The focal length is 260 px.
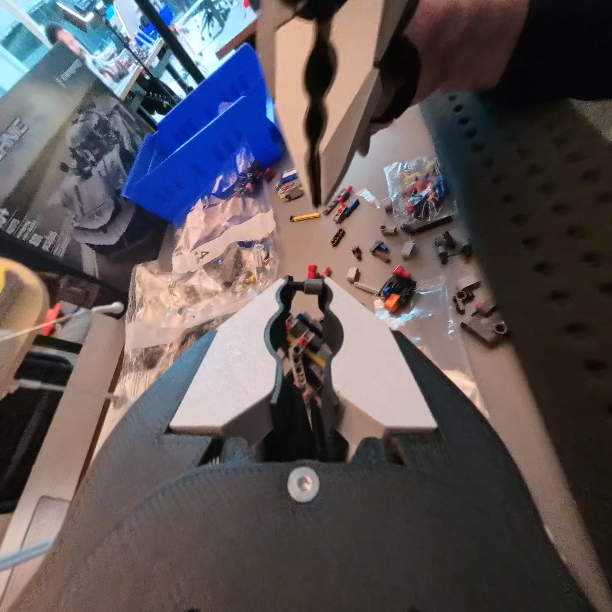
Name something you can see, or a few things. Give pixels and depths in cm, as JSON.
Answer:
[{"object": "grey desk", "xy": [366, 175], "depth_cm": 31.5}, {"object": "black pin", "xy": [298, 286], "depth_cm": 12.8}]

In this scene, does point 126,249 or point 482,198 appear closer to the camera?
point 482,198

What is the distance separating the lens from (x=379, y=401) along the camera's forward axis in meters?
0.069

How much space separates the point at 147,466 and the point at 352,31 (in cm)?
19.1

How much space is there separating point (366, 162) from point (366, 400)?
334mm

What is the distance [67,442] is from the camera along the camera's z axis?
15.68 inches

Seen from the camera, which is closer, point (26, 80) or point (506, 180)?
point (506, 180)

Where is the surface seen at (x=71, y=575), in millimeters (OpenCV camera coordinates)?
(-38, 43, 41)

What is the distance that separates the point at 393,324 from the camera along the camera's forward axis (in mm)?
222

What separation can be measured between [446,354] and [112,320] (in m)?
0.562

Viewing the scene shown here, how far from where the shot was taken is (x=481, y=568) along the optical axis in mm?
40

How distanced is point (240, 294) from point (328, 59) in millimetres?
243

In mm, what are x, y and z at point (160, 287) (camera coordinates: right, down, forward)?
(-220, -27, 388)

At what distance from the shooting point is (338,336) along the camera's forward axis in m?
0.096

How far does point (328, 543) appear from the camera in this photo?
4.2 centimetres

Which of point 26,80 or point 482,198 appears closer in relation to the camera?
point 482,198

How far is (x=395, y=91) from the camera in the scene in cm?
15.7

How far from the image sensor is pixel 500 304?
0.179m
